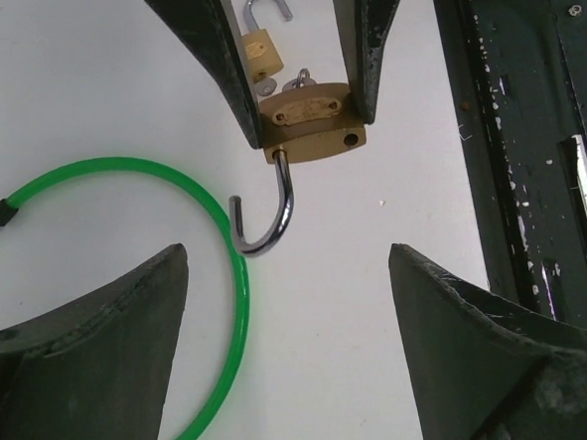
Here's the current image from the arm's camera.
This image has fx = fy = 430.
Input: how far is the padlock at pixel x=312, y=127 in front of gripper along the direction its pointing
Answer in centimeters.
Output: Approx. 3.7 cm.
